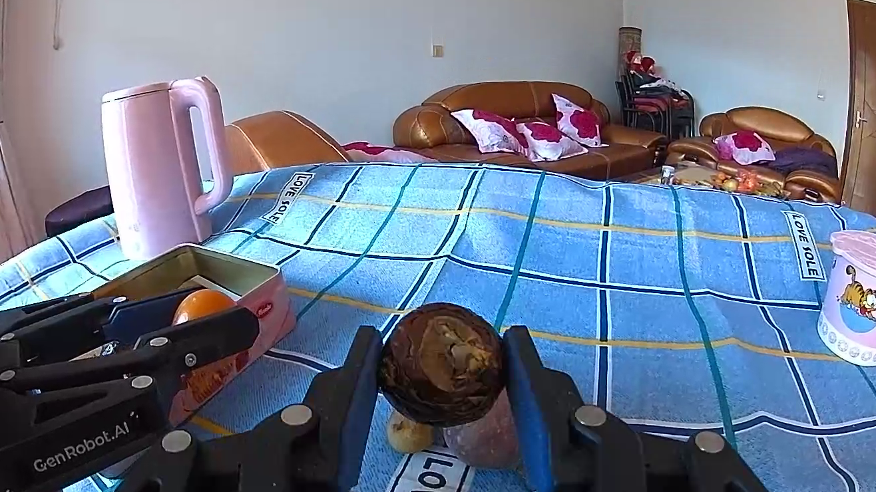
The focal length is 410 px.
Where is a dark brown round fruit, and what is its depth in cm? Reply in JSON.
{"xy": [442, 366], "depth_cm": 10.7}
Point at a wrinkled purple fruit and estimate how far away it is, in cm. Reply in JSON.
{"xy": [487, 443], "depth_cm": 15.6}
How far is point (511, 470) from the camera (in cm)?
17.5
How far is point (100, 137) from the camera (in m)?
1.630
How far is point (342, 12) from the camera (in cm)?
226.8
